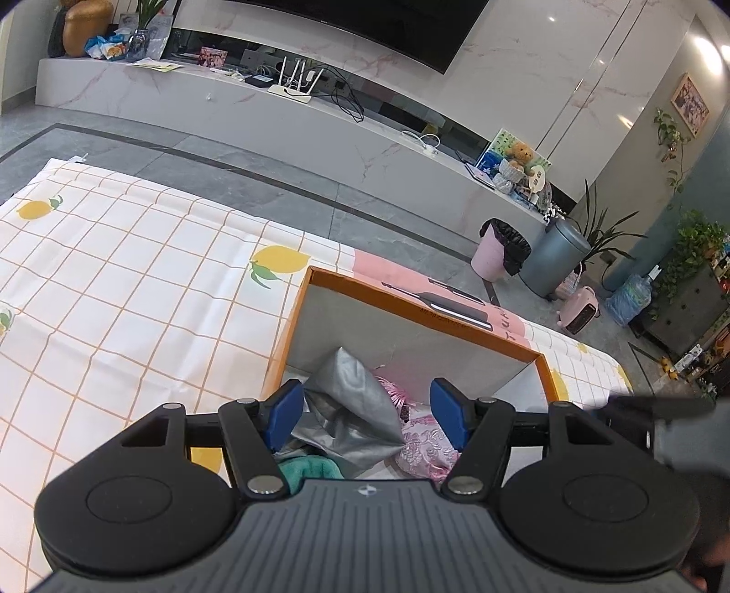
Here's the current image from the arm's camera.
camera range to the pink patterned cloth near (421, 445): 258 mm
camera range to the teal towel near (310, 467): 207 mm
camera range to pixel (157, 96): 1143 mm
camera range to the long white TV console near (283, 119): 1298 mm
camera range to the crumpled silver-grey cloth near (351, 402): 244 mm
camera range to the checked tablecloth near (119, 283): 256 mm
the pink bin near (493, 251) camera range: 1393 mm
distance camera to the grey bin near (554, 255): 1552 mm
